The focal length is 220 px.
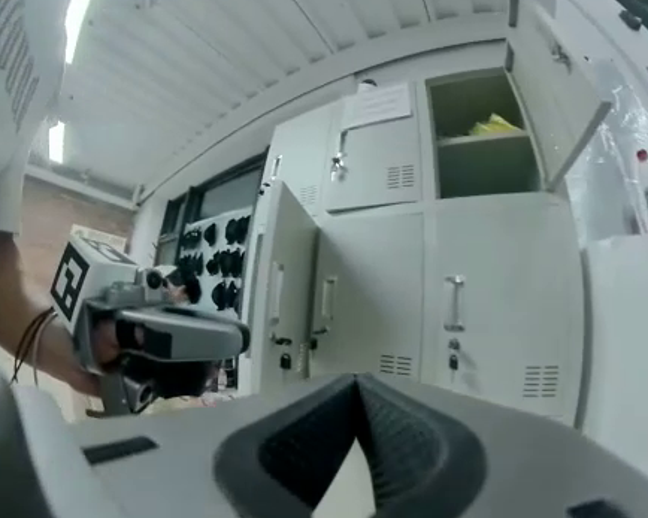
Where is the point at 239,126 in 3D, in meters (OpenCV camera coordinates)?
(-0.823, -1.248, 1.946)

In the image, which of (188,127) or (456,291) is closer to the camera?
(456,291)

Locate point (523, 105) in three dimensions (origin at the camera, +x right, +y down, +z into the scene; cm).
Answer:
(47.0, -38.5, 36.0)

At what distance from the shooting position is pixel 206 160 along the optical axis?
95.45 inches

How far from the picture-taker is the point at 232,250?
221.6 centimetres

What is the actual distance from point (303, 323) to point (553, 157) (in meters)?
0.626

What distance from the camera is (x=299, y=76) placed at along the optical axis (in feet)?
5.021

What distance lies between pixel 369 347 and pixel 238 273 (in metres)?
1.843

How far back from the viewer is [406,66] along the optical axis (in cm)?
112.1

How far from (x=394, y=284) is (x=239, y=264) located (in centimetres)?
185.6

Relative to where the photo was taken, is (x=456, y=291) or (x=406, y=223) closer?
(x=456, y=291)

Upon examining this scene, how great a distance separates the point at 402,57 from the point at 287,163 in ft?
4.031

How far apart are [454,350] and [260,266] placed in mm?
382

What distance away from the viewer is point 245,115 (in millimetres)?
1897

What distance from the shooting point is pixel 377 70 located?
1248mm

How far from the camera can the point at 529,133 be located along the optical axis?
0.352m

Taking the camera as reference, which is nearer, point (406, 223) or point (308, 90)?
point (406, 223)

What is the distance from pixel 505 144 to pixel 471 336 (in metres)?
0.506

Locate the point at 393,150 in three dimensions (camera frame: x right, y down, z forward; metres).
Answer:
(0.174, -0.285, 0.534)

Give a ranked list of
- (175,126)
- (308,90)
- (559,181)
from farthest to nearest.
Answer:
(175,126)
(308,90)
(559,181)

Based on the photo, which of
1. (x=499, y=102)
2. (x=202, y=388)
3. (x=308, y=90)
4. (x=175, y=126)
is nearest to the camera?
(x=202, y=388)

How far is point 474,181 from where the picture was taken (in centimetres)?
62.0

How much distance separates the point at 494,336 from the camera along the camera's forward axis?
1.080 ft
